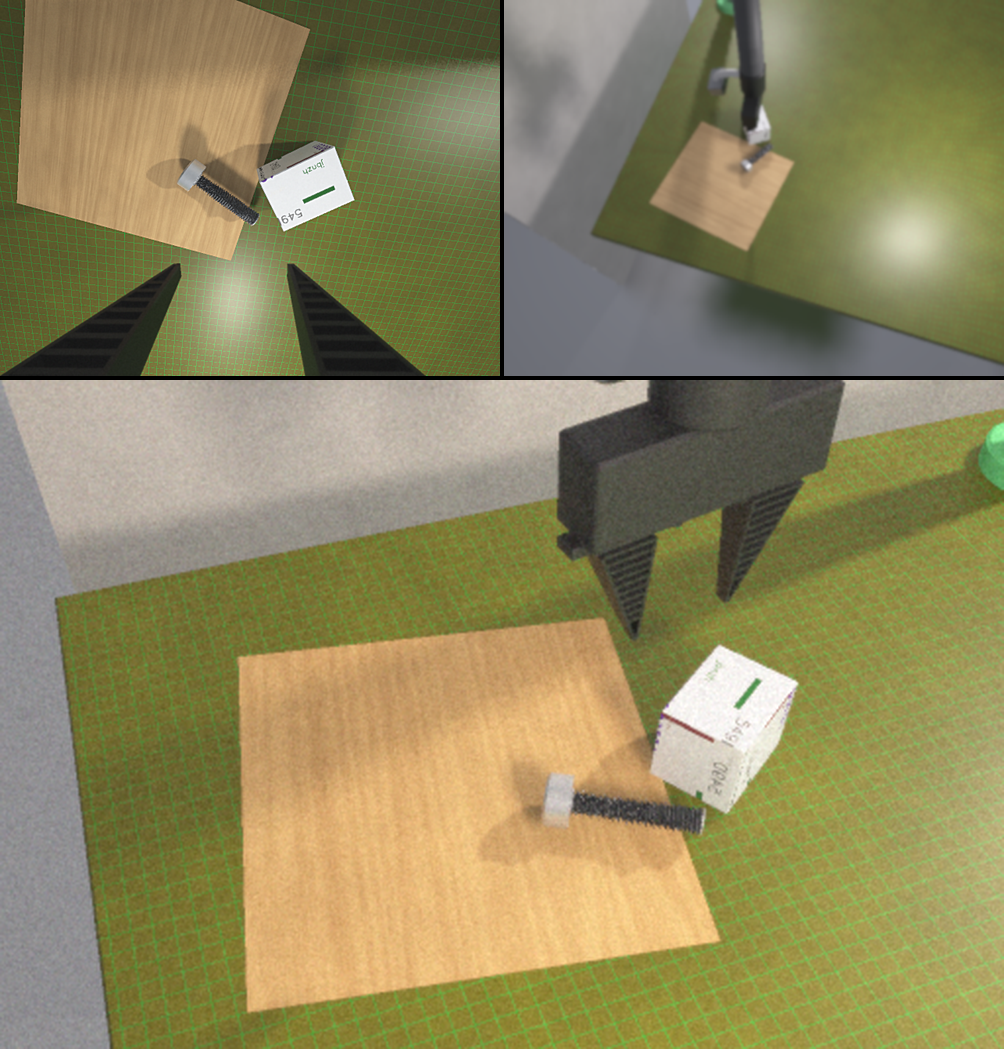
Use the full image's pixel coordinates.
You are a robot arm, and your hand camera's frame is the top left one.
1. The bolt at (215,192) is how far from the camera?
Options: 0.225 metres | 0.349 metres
0.225 metres
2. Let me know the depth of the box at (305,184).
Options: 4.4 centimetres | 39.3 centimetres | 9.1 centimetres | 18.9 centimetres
18.9 centimetres
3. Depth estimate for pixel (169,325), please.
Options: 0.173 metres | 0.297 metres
0.297 metres
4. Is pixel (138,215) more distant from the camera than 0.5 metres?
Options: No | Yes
No
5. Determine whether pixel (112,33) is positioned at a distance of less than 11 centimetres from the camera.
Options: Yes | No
No
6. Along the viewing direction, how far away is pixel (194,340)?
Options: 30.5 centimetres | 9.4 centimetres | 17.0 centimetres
30.5 centimetres
